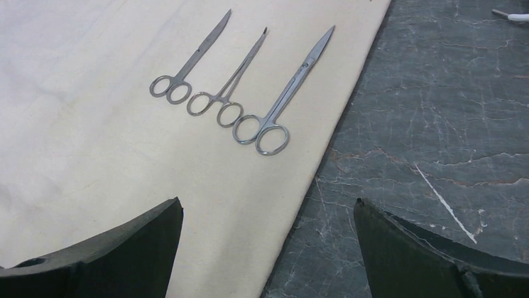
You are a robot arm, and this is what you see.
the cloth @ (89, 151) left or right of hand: left
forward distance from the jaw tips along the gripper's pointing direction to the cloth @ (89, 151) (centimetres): 13.0
